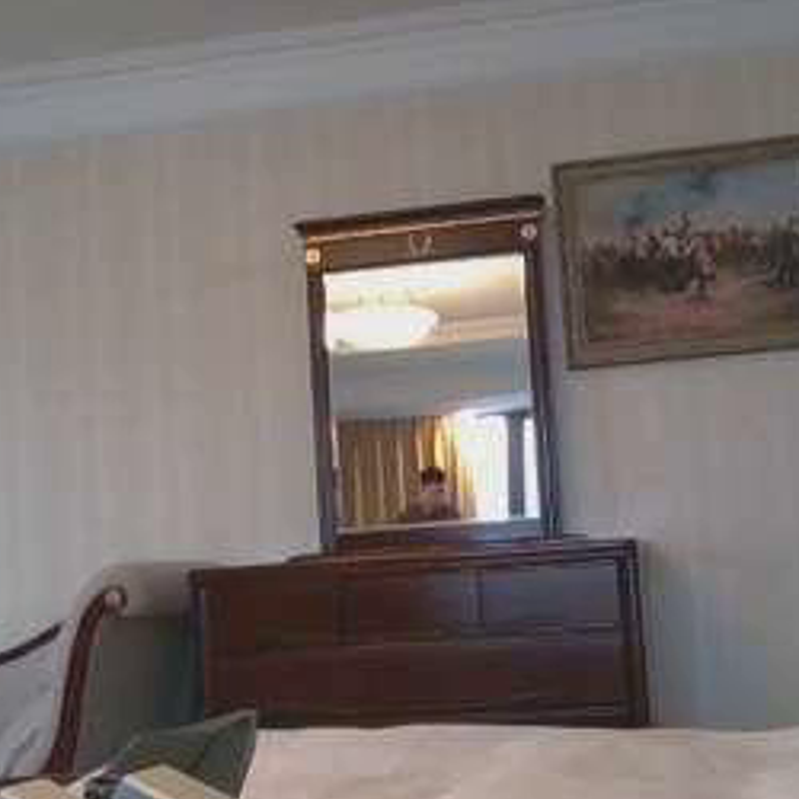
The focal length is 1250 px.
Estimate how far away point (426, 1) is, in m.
3.52
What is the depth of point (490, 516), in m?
3.48
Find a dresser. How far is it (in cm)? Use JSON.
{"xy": [493, 631], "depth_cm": 302.4}
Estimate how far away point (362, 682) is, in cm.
306.7
